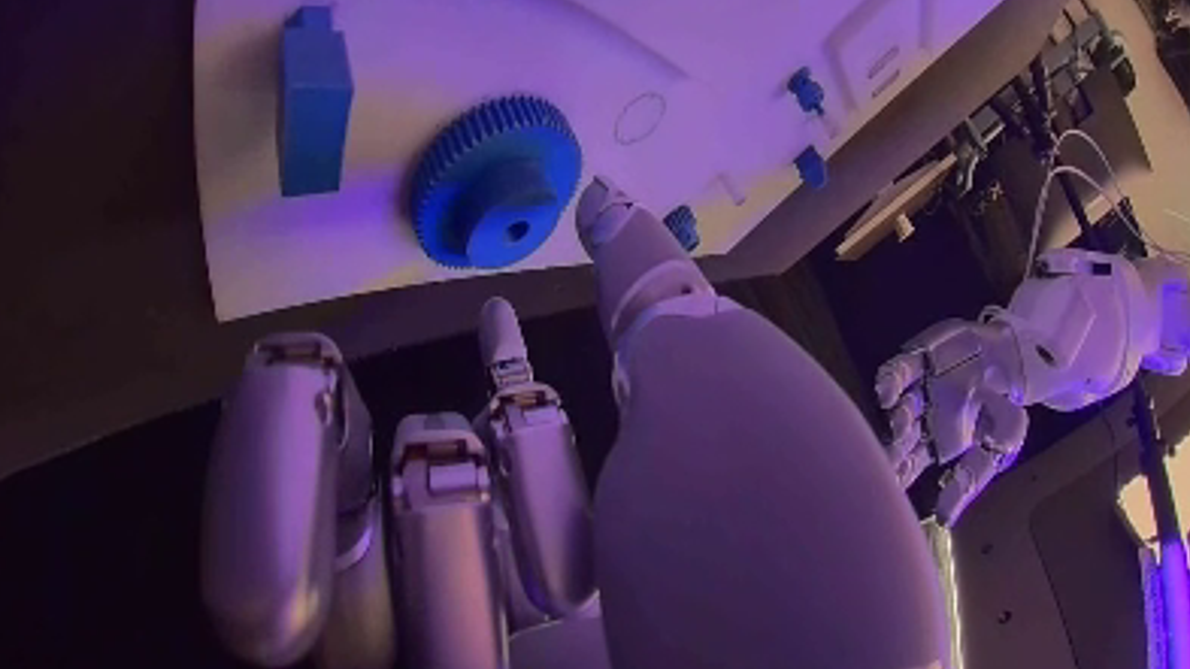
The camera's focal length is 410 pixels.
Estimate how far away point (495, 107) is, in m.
0.106
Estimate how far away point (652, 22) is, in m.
0.099
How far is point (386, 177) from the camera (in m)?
0.106
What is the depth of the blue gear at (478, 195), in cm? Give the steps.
Real size ≈ 5.6 cm
Opposite edges: (416, 237), (572, 133)
Apparent size = √((572 - 416)² + (237 - 133)²) = 187 px
Distance from the camera = focal length × real size / apparent size = 410 × 5.6 / 187 = 12.3 cm
